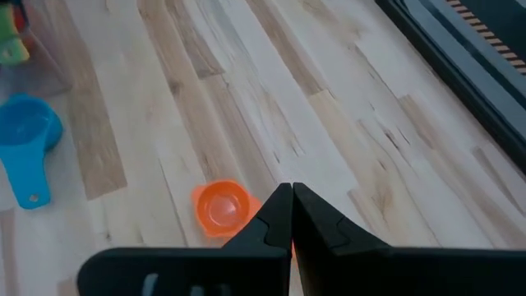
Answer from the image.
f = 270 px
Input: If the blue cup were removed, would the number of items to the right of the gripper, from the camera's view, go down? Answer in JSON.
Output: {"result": "no"}
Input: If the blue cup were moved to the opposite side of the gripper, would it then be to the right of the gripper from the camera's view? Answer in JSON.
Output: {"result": "yes"}
